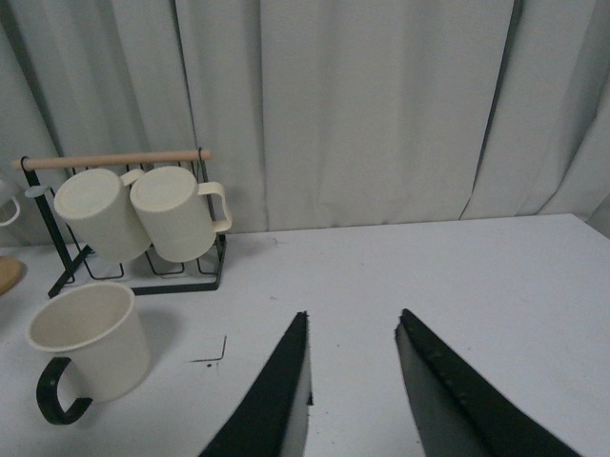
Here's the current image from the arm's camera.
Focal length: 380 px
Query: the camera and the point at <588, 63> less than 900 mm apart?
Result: yes
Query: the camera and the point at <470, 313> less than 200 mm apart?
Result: no
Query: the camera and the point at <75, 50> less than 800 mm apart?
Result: yes
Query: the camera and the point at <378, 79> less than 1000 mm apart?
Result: yes
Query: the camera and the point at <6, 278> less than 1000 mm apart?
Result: yes
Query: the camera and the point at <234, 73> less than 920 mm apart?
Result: yes
